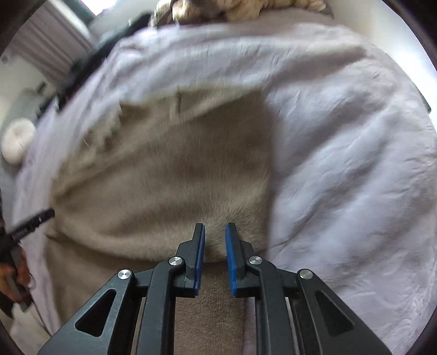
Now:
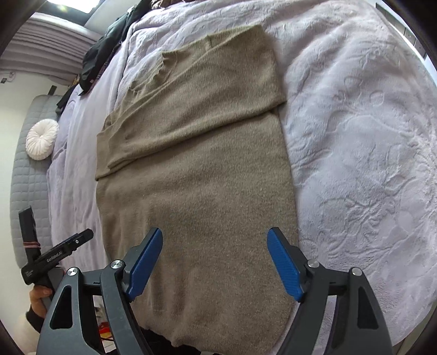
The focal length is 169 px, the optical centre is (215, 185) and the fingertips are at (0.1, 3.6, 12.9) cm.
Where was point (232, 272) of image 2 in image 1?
out of view
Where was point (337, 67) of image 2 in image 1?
[363, 208]
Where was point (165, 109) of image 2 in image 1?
[107, 197]
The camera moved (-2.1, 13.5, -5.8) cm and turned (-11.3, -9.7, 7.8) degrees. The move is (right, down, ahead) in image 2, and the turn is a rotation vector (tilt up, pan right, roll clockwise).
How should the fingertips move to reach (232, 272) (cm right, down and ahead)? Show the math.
Match in image 1: out of view, so can't triangulate
Estimated depth ~ 18.5 cm
Right of the camera ~ 2.1 cm
Down from the camera ~ 10.5 cm
From the fingertips = (right, down, depth) - fingertips = (2.1, 10.5, 18.5) - (0.1, 3.6, 12.9) = (2.0, 6.9, 5.6) cm
Between the fingers? no
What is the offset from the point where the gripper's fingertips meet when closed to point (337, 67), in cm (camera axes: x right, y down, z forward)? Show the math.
Match in image 1: (363, 208)
Lens distortion: too large to triangulate
Estimated depth ~ 12.0 cm
Right of the camera ~ 14.3 cm
Down from the camera ~ -13.8 cm
From the fingertips = (right, down, depth) - fingertips = (14.3, -13.8, 12.0) - (0.1, 3.6, 12.9) = (14.2, -17.4, -0.9) cm
Between the fingers? no
